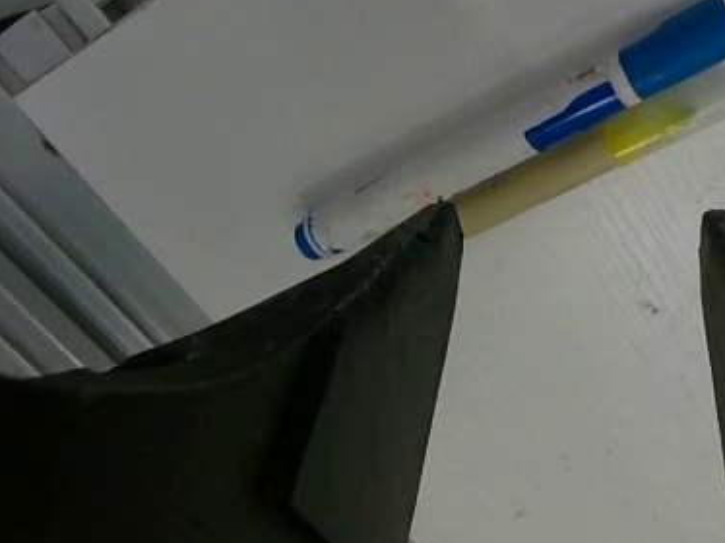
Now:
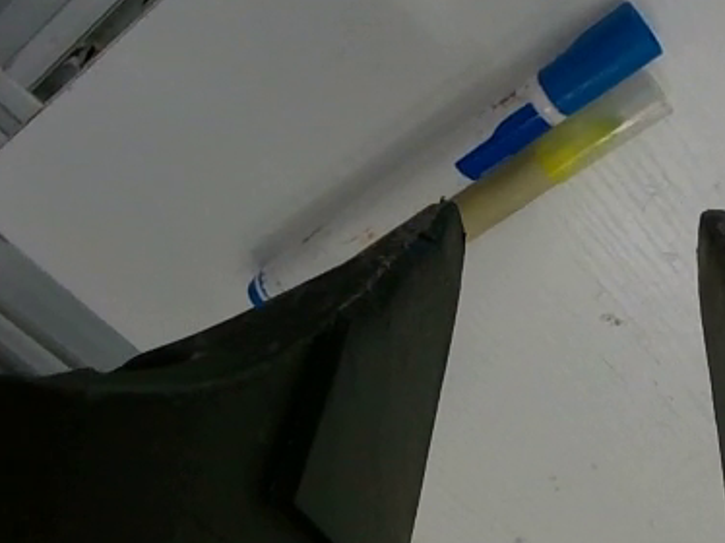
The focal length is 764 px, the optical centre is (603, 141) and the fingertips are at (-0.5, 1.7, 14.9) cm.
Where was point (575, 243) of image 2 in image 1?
[625, 228]
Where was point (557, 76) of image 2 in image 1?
[638, 57]
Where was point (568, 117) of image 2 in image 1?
[643, 100]
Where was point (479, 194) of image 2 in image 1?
[538, 167]
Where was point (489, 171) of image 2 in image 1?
[555, 145]
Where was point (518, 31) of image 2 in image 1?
[593, 14]
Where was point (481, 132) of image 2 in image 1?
[555, 104]
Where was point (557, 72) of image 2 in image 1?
[638, 54]
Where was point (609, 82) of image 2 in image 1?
[689, 71]
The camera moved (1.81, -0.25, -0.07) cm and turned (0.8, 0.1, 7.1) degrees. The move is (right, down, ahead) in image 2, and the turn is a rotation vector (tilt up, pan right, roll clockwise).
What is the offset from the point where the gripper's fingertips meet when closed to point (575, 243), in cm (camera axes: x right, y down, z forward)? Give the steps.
Match in image 1: (625, 228)
Lens distortion: small
Without the rotation = (625, 228) rotated by (-0.8, -0.1, -7.1) degrees = (635, 235)
Shift in x = 635 - 575 = 60 px
Pixels from centre = 635 - 603 = 32 px
Depth = (focal length * move right - pixels from centre * move ahead) / shift = (764 * 1.81 - 32 * (-0.07)) / 60 = (1382.84 - (-2.24)) / 60 = 1385.08 / 60 = 23.1 cm
Right of the camera = (x - centre x) * depth / focal length = (575 - 603) * 23.1 / 764 = -0.8 cm
Down from the camera = (y - centre y) * depth / focal length = (243 - 141) * 23.1 / 764 = 3.1 cm
From the fingertips = (right, down, depth) - fingertips = (-0.8, 3.1, 23.1) - (-0.5, 1.7, 14.9) = (-0.3, 1.4, 8.2) cm
Between the fingers? no
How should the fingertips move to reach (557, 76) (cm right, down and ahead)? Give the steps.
Match in image 1: (638, 57)
Lens distortion: small
Without the rotation = (638, 57) rotated by (-0.8, -0.1, -7.1) degrees = (627, 64)
Shift in x = 627 - 557 = 70 px
Pixels from centre = 627 - 603 = 24 px
Depth = (focal length * move right - pixels from centre * move ahead) / shift = (764 * 1.81 - 24 * (-0.07)) / 70 = (1382.84 - (-1.68)) / 70 = 1384.52 / 70 = 19.8 cm
Right of the camera = (x - centre x) * depth / focal length = (557 - 603) * 19.8 / 764 = -1.2 cm
Down from the camera = (y - centre y) * depth / focal length = (76 - 141) * 19.8 / 764 = -1.7 cm
From the fingertips = (right, down, depth) - fingertips = (-1.2, -1.7, 19.8) - (-0.5, 1.7, 14.9) = (-0.7, -3.4, 4.9) cm
Between the fingers? no
